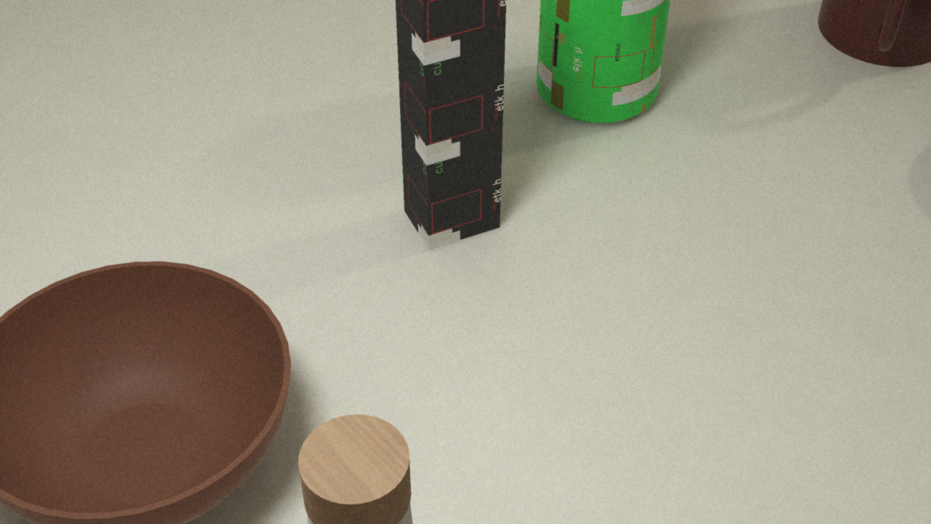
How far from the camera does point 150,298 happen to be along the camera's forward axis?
64.9 cm

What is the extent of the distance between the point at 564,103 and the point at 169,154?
251mm

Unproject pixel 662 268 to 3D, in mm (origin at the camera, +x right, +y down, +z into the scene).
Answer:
(112, 4, 724)

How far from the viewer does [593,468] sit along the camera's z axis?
2.047 feet

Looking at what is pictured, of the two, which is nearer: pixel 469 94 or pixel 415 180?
pixel 469 94

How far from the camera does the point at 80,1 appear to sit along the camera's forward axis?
3.010 feet

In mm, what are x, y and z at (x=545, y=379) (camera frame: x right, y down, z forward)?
(42, 61, 665)

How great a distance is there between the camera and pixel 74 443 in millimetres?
628

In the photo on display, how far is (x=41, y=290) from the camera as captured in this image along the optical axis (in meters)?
0.626

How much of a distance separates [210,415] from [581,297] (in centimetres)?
21.2

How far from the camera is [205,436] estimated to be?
0.632 metres

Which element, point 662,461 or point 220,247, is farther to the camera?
point 220,247

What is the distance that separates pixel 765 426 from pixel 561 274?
0.146 meters

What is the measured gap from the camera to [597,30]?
762 millimetres

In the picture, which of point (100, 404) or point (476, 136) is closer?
point (100, 404)

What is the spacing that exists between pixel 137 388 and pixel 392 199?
19.7 centimetres

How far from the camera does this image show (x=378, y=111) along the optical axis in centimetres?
82.6

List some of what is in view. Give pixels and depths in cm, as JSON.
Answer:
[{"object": "bowl", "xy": [137, 394], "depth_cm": 65.0}]
